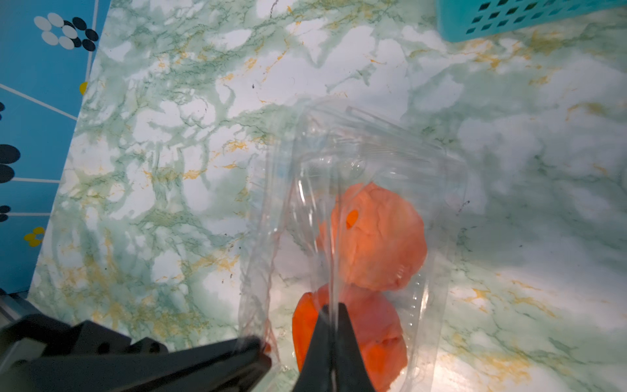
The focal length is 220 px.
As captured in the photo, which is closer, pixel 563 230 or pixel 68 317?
pixel 563 230

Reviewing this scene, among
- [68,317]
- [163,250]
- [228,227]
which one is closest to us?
[228,227]

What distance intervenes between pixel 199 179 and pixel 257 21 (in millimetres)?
193

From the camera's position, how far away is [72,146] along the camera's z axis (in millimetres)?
351

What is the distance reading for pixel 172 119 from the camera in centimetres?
29.1

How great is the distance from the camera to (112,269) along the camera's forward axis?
29.1 centimetres

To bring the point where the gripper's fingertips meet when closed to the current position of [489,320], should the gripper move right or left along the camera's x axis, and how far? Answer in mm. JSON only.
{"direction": "right", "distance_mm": 125}

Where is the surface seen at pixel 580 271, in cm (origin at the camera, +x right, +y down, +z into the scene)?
(18.2, 5.3, 15.6)

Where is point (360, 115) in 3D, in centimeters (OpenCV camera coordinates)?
(3.5, -7.0, 21.6)

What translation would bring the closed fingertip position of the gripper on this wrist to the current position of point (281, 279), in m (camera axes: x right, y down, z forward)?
(-0.044, 0.032, 0.125)

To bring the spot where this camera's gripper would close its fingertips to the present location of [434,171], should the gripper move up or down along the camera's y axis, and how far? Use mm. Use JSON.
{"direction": "up", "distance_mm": 67}

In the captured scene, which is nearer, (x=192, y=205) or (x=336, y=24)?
(x=336, y=24)

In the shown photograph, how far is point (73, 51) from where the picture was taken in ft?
1.165

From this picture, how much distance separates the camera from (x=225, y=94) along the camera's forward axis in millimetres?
269

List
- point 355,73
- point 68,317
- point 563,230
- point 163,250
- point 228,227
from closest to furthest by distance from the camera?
point 563,230 → point 355,73 → point 228,227 → point 163,250 → point 68,317

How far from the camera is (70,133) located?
1.185 feet

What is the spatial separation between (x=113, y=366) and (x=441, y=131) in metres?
0.236

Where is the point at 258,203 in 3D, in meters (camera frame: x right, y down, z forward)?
(-0.072, 0.012, 0.238)

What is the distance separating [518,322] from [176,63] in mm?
454

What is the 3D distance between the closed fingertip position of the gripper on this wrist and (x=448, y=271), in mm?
131

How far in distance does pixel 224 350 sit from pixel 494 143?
0.731 ft

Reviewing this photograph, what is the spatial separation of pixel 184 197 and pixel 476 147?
1.029ft

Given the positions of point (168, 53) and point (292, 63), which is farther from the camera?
point (168, 53)

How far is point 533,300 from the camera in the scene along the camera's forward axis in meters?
0.161

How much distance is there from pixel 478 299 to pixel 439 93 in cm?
16.4

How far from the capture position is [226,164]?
25.7 centimetres

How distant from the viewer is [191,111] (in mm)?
283
